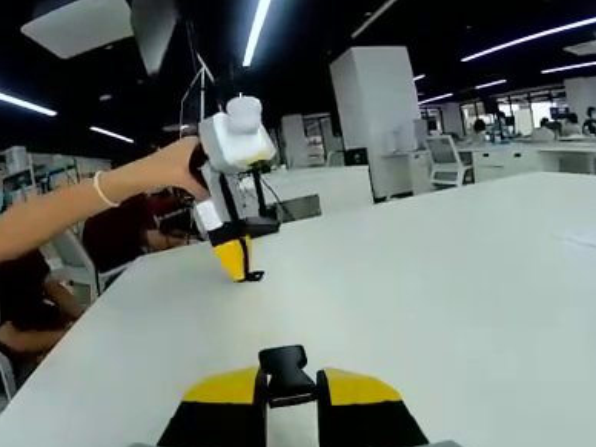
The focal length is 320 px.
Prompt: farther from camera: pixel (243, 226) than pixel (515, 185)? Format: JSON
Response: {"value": false}

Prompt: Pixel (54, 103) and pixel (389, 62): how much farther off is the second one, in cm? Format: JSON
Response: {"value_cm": 101}

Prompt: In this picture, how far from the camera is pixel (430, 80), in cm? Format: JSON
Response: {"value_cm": 531}

